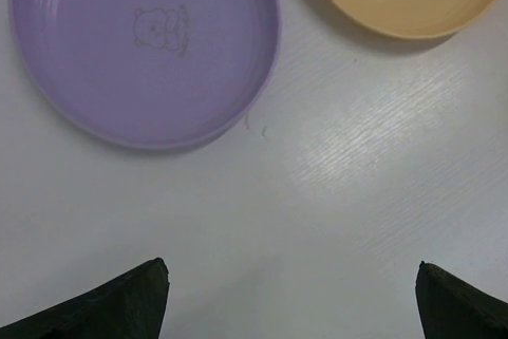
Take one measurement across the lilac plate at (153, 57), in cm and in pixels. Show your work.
Actual span ≈ 18.9 cm
Opposite edges: (23, 58), (275, 58)
Span in the image = 275 − 23 = 252 px
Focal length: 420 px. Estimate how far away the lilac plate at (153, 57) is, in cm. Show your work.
Distance from the camera = focal length × actual span / span in the image = 420 × 18.9 / 252 = 31.5 cm
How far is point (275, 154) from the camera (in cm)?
35.6
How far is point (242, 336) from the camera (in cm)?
35.8
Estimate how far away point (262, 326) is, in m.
0.360
